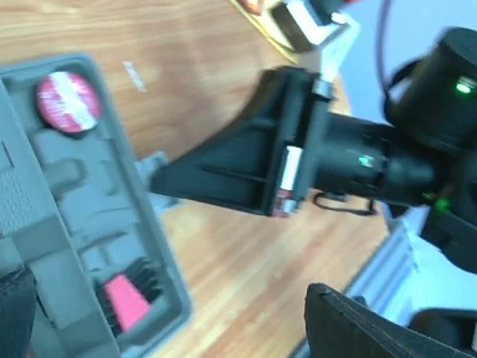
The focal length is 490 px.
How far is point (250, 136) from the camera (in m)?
0.330
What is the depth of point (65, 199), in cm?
30.5
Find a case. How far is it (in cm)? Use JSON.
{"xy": [9, 194], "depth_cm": 13.8}
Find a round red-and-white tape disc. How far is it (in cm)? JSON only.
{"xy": [67, 101], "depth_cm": 30.5}
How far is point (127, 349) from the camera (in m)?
0.325
